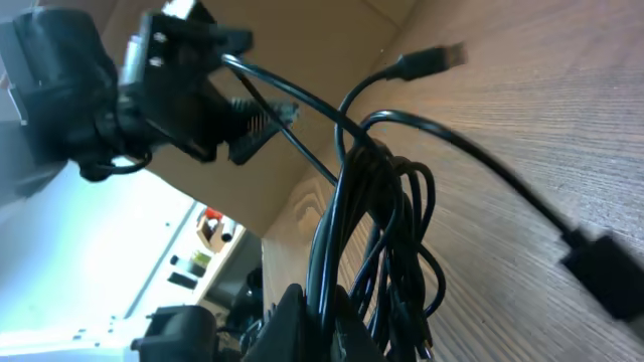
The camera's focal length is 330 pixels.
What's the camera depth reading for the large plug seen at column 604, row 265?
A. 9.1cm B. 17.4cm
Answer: B
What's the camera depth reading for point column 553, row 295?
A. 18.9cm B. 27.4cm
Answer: A
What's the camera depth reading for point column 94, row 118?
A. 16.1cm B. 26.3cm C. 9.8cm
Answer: B
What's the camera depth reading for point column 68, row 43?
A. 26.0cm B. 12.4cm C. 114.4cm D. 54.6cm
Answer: A
